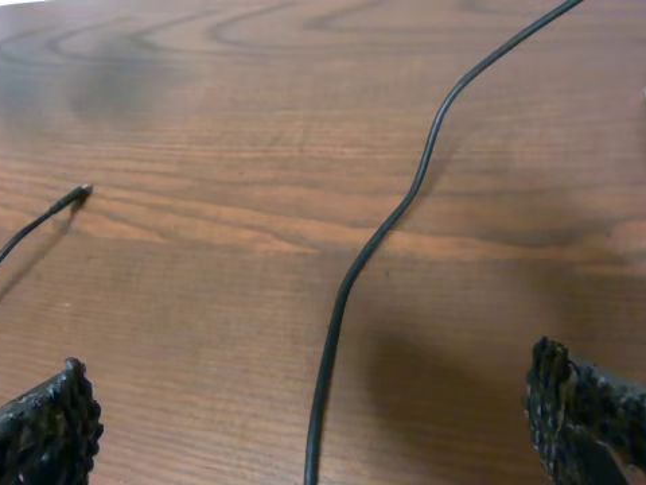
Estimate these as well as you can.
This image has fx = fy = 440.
In the real scene, the point at 389,74 and the point at 365,206 are separated by 5 inches, point to point.
The point at 303,138 lies at roughly 13 inches from the camera.
Going straight from the point at 237,437 to the point at 128,310 covers 4 inches.
Of the point at 237,437 and the point at 128,310, the more remote from the camera is the point at 128,310.
